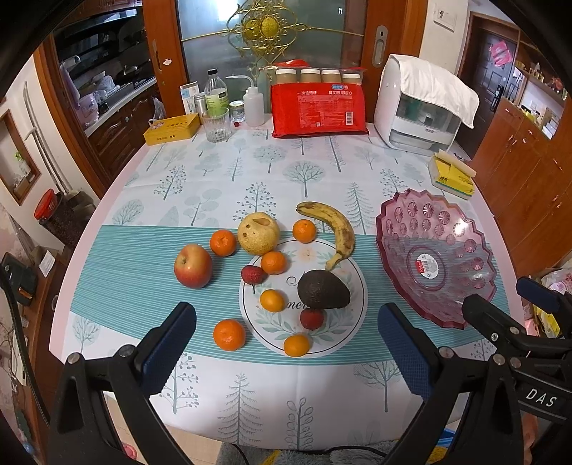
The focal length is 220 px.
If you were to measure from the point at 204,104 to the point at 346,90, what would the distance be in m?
0.451

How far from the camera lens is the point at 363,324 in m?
0.309

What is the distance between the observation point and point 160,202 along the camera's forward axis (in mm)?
447

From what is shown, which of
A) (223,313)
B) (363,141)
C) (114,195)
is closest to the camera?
(223,313)

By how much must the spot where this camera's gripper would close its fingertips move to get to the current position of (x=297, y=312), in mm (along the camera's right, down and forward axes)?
(20, 70, 192)

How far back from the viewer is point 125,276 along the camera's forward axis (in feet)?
1.133

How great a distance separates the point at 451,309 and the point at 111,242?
2.269 ft

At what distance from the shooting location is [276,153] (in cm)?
53.7

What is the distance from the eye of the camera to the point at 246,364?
27.7cm

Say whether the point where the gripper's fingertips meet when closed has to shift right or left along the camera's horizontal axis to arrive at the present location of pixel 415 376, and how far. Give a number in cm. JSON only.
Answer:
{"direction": "right", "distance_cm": 5.3}

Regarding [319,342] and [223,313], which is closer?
[319,342]

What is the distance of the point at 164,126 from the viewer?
1.905ft

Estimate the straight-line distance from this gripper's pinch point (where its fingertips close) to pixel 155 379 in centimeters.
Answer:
8.6

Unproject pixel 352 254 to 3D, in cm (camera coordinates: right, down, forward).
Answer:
(12.0, 2.2, 37.7)

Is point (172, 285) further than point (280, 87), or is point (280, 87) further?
point (280, 87)

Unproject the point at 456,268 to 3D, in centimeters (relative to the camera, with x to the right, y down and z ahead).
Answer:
(34.6, 5.3, 34.1)

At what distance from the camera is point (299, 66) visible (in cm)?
46.2

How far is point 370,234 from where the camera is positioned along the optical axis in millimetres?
401

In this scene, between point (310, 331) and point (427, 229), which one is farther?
point (427, 229)

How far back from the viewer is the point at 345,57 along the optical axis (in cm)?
52.3

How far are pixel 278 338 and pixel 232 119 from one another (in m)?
0.682

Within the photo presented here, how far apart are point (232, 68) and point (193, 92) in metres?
0.162

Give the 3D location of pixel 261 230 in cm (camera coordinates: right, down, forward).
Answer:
(-3.4, -1.9, 32.6)

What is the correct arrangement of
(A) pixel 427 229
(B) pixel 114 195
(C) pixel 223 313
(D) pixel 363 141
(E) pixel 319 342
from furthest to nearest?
(D) pixel 363 141, (B) pixel 114 195, (A) pixel 427 229, (C) pixel 223 313, (E) pixel 319 342

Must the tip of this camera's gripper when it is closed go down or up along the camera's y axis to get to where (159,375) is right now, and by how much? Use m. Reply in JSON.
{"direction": "down", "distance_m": 0.020}

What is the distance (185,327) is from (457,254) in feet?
1.577

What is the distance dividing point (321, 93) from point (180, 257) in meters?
0.533
